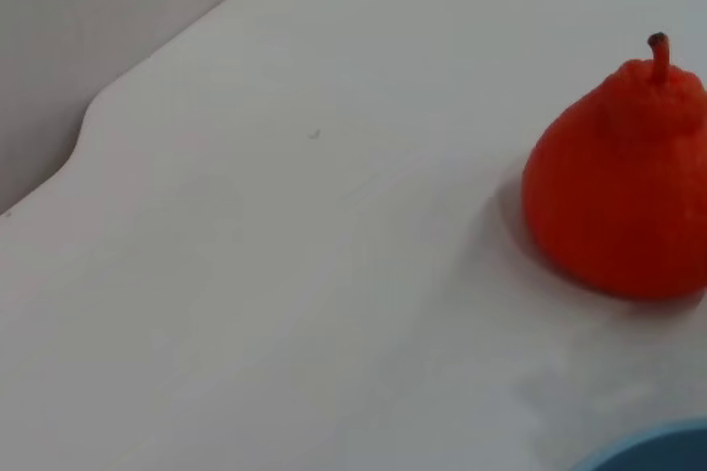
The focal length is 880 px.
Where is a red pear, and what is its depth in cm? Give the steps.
Position in the image: (620, 183)
Edges: (614, 73), (614, 296)
Size in the image = 296 - 73 = 223 px
True size: about 8.0 cm
Depth = focal length * true size / size in the image = 880 * 8.0 / 223 = 31.6 cm
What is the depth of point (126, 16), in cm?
41.1
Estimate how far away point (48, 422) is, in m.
0.301
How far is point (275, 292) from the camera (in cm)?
33.8
